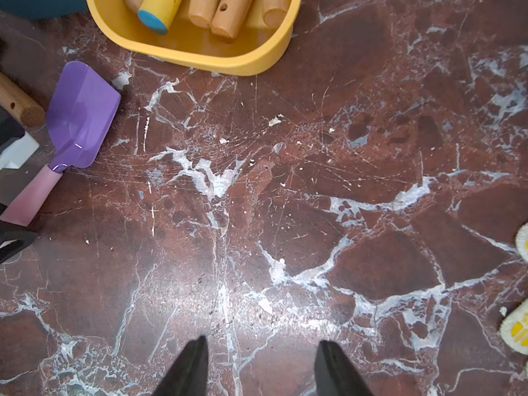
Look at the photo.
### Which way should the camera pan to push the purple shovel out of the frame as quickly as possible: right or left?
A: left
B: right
B: right

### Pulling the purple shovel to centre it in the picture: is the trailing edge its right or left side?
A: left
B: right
A: left

